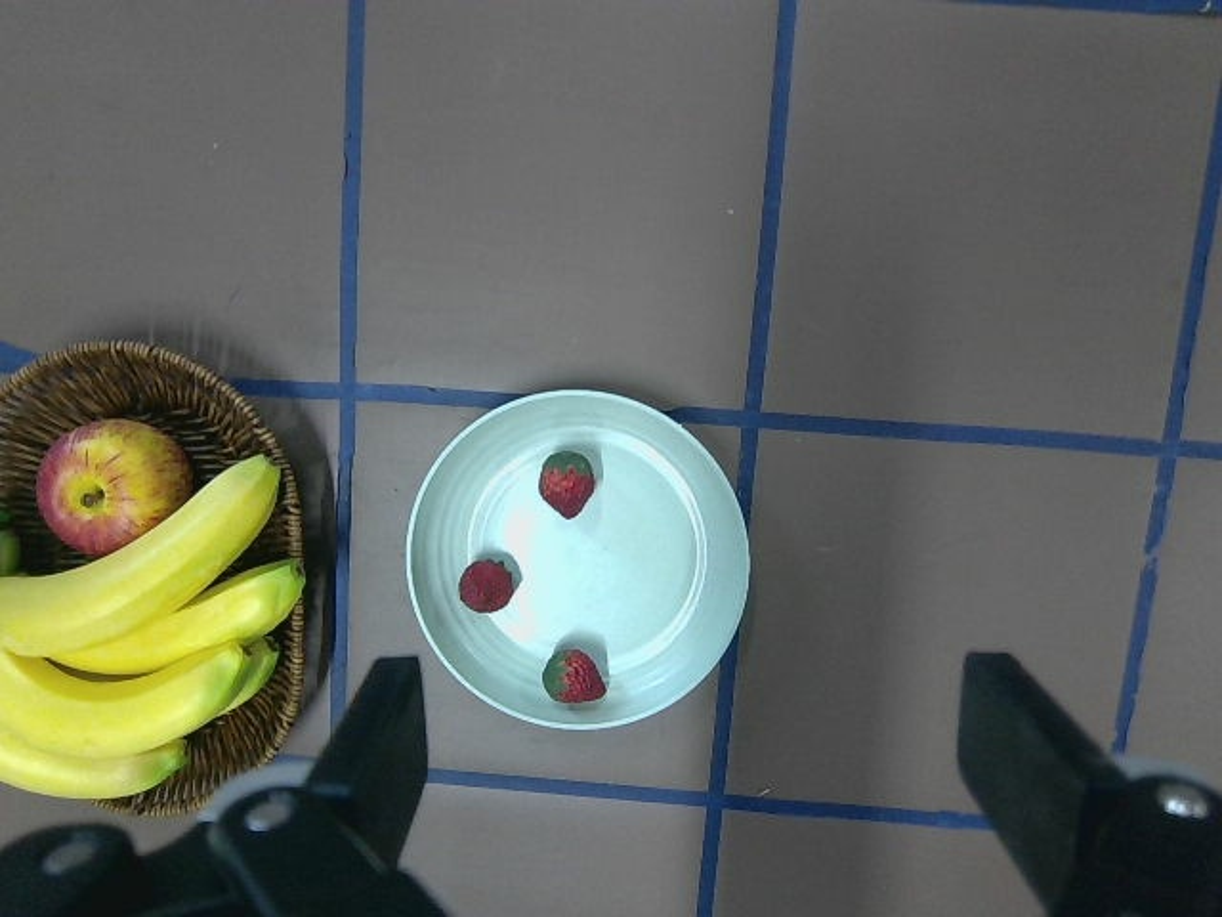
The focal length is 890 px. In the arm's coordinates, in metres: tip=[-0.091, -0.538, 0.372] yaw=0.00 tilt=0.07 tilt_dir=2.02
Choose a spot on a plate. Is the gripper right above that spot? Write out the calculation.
Plate: at (634, 581)
Going straight down, the gripper lands at: (680, 436)
Error right in the picture: about -0.027 m
Error up in the picture: about -0.088 m
Picture right, in the arm's axes = (cos(yaw), sin(yaw)) = (cos(0.00), sin(0.00)) = (1.000, 0.000)
Picture up, in the arm's axes = (-sin(yaw), cos(yaw)) = (0.000, 1.000)
Move = error right * picture right + error up * picture up = -0.027 * (1.000, 0.000) + (-0.088) * (0.000, 1.000) = (-0.027, -0.088) m
Goal = tip + move = (-0.091, -0.538) + (-0.027, -0.088) = (-0.118, -0.626) m
Distance to move = sqrt((-0.027)^2 + (-0.088)^2) = 0.092 m
Lined up (within 0.02 m)? 0.092 >= 0.02, so no
